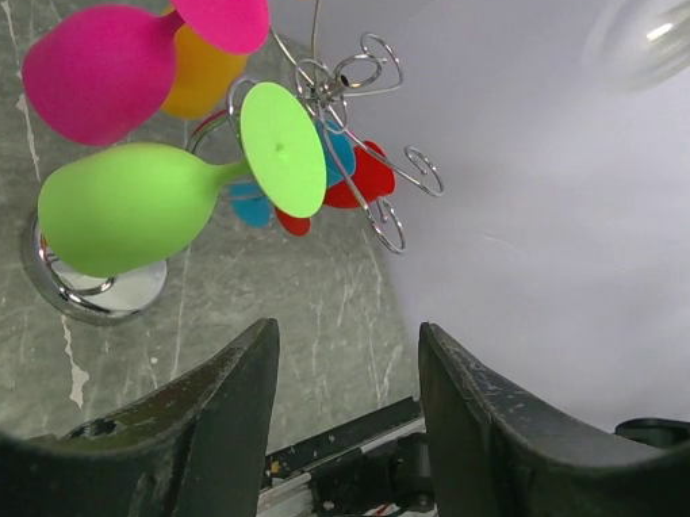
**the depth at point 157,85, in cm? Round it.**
About 35 centimetres.

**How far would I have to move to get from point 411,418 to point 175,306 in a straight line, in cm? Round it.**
46 centimetres or so.

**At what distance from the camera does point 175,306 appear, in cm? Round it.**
60 centimetres.

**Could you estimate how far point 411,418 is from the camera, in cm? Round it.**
88 centimetres or so.

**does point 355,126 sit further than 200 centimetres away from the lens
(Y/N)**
N.

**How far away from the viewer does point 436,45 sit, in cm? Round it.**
About 98 centimetres.

